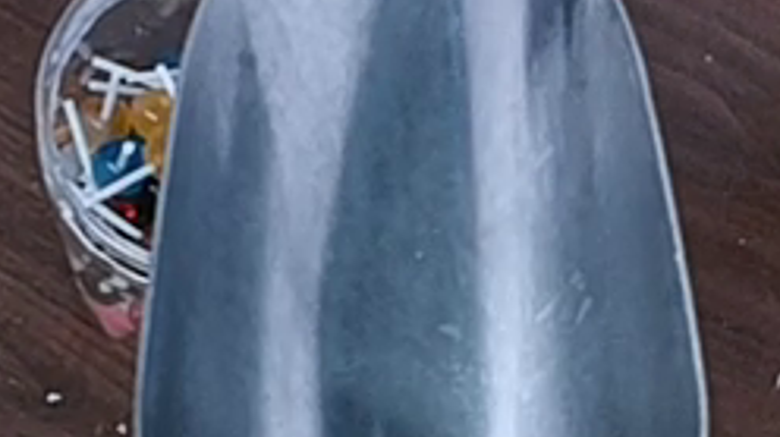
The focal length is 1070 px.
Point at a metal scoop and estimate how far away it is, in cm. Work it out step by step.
Position in the image: (419, 375)
Endpoints: (136, 425), (706, 425)
Span in the image = 706 − 136 = 570 px
Physical span ≈ 5.8 cm
Depth = focal length × physical span / span in the image = 1070 × 5.8 / 570 = 10.9 cm
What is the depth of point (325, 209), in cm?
12.8
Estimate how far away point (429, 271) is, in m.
0.126
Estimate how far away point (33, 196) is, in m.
0.309
